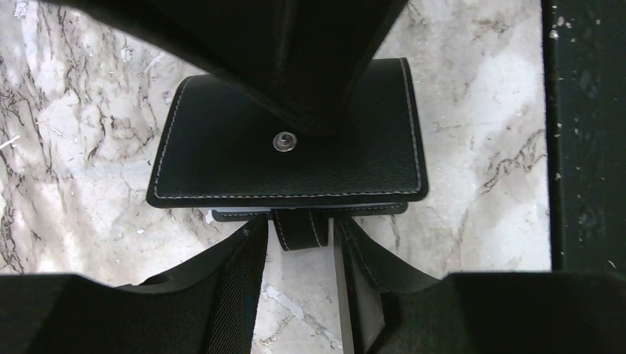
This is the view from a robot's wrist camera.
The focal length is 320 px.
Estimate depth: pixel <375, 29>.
~7.5 cm

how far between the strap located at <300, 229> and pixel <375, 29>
~9.9 cm

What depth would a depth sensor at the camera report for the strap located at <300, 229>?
~15.1 cm

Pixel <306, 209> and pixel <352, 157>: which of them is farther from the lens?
Pixel <306, 209>

